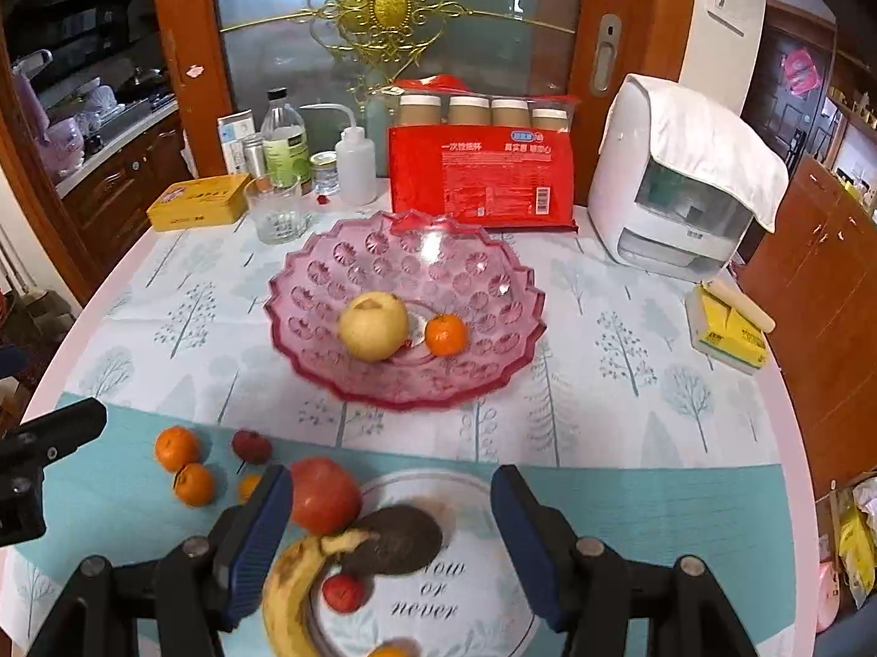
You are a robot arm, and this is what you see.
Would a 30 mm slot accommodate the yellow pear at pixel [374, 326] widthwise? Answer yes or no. No.
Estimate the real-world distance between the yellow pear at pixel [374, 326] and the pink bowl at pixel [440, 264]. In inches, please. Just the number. 5.9
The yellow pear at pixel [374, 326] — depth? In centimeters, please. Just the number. 35.2
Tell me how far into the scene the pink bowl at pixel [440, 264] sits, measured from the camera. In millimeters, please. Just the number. 447
